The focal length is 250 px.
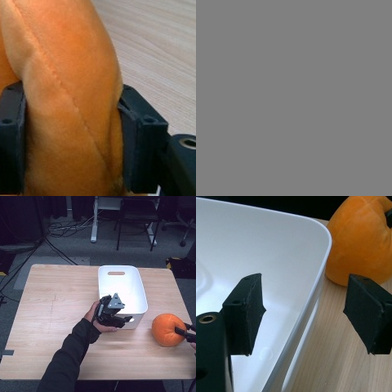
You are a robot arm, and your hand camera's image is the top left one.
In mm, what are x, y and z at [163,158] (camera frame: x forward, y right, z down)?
(75, 17, 16)

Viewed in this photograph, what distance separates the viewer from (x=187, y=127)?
22.1cm

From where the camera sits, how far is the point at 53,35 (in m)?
0.07

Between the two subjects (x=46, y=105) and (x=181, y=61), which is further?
(x=181, y=61)

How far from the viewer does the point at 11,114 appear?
0.225 ft

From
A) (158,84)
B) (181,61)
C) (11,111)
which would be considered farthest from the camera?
(181,61)

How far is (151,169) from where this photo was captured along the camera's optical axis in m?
0.08

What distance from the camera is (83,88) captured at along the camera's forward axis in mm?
76

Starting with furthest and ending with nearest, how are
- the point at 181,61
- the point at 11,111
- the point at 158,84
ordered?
the point at 181,61, the point at 158,84, the point at 11,111

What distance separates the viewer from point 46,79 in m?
0.07

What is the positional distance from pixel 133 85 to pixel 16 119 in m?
0.19

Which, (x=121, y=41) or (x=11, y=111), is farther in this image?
(x=121, y=41)

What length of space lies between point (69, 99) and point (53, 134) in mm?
11

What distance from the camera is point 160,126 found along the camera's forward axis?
0.244ft

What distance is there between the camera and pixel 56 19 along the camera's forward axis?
77 millimetres

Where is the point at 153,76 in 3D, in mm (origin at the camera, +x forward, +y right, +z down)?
(255, 51, -21)

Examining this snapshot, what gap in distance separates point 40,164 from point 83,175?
0.01 metres

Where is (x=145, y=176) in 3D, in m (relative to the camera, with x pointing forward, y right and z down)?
(0.079, 0.013, 0.023)

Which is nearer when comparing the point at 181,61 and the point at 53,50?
the point at 53,50

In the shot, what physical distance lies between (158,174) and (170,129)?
0.14 metres

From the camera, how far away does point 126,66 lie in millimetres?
261

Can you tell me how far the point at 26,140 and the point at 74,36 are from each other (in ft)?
0.12
